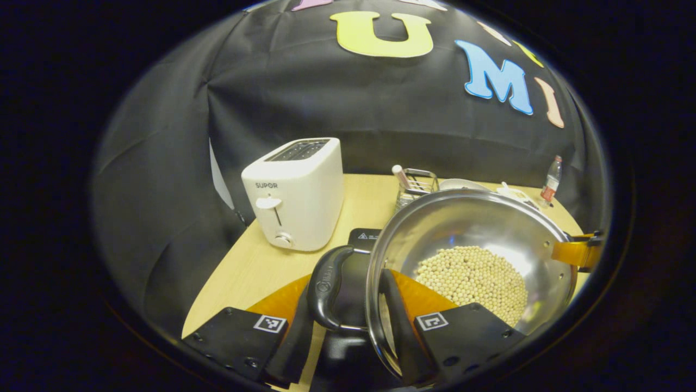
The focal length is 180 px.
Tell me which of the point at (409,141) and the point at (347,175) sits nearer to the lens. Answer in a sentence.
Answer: Checking the point at (409,141) against the point at (347,175), the one with less depth is the point at (409,141).
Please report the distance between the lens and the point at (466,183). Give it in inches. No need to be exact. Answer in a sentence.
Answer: Measured from the camera, the point at (466,183) is 19 inches away.
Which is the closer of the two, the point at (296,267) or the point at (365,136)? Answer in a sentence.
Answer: Measured from the camera, the closer of the point at (296,267) and the point at (365,136) is the point at (296,267).
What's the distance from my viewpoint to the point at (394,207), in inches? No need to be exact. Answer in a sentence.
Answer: The depth of the point at (394,207) is 17 inches.
